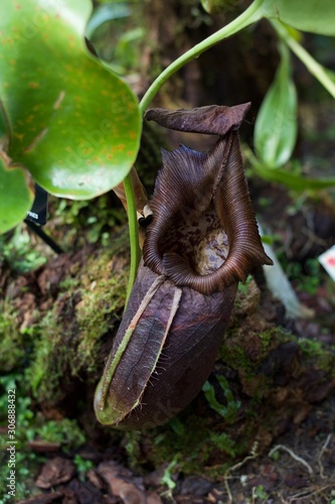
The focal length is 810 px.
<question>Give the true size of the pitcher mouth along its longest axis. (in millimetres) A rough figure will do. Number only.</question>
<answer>101</answer>
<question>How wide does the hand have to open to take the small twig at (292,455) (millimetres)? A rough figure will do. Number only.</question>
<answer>3</answer>
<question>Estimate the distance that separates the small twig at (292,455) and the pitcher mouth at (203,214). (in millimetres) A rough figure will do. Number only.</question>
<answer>176</answer>
